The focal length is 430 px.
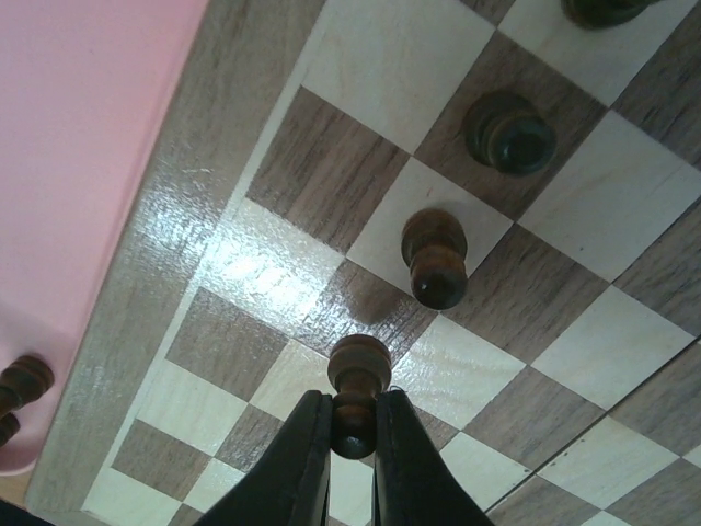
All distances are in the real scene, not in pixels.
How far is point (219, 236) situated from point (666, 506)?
16.2 cm

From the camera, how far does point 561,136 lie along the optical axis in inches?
3.70

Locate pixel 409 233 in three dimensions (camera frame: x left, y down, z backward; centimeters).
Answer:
(-1.4, -0.7, -10.2)

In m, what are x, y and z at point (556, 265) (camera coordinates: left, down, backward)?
(-0.051, 0.001, -0.106)

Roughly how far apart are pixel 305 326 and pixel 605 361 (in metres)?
0.083

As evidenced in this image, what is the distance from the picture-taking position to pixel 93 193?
13.6cm

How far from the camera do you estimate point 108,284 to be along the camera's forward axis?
0.409ft

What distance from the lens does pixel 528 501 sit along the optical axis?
141mm

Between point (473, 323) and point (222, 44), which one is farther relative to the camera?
point (473, 323)

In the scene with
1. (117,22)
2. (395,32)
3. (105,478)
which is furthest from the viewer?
(105,478)

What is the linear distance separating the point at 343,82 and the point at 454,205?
1.50 inches

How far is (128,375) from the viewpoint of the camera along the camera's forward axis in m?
0.138

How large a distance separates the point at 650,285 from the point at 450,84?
0.230 feet

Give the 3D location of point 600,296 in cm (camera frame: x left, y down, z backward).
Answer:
(-6.4, 0.9, -10.8)

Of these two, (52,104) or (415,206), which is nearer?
(415,206)

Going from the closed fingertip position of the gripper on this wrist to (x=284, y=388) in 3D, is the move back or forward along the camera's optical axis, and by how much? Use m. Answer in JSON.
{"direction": "forward", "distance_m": 0.038}

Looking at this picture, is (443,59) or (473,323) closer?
(443,59)

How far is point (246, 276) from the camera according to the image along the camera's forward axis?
0.118 metres

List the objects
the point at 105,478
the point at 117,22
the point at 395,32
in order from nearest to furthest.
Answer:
the point at 395,32 → the point at 117,22 → the point at 105,478

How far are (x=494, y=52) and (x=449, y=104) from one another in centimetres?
1.3

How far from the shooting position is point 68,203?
0.453 ft

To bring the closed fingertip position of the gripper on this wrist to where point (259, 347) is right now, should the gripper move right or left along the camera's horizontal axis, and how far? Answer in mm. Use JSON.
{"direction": "left", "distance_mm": 28}

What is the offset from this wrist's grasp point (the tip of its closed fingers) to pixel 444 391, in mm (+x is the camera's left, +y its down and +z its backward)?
(-26, 4, -31)

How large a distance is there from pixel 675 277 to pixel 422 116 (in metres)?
0.074

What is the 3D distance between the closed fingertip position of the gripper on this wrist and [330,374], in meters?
0.012

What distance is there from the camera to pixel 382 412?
78mm

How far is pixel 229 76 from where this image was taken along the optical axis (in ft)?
0.319
